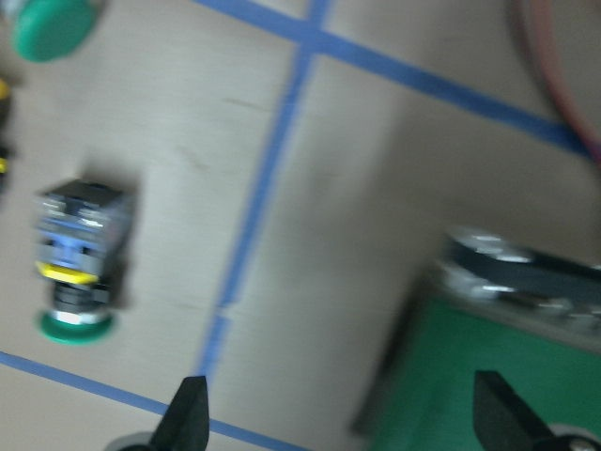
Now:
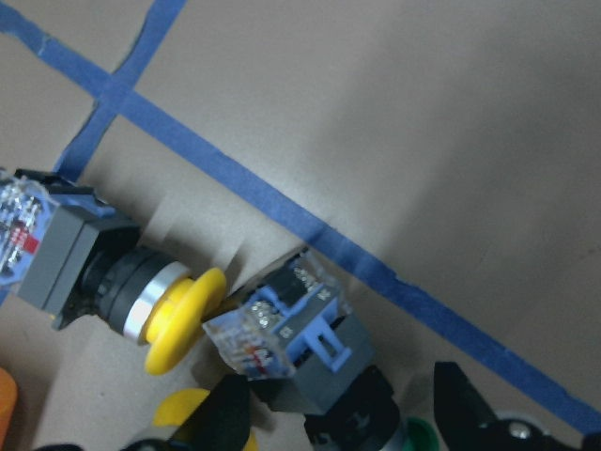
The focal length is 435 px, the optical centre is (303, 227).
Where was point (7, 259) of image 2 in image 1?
out of view
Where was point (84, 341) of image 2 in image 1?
out of view
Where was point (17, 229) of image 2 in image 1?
out of view
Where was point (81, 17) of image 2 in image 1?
out of view
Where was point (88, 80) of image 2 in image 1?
out of view
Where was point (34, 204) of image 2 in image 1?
out of view
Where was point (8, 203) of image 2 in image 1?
out of view
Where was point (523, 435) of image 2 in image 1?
on the gripper
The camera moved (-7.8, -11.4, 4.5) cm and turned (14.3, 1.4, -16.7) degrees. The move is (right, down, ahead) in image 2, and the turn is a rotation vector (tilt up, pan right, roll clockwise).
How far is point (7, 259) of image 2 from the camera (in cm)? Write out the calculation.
In image 1: out of view, so can't triangulate
Depth by eye ≈ 13.8 cm
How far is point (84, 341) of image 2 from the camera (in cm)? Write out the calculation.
In image 1: out of view, so can't triangulate
Depth by eye ≈ 17.1 cm
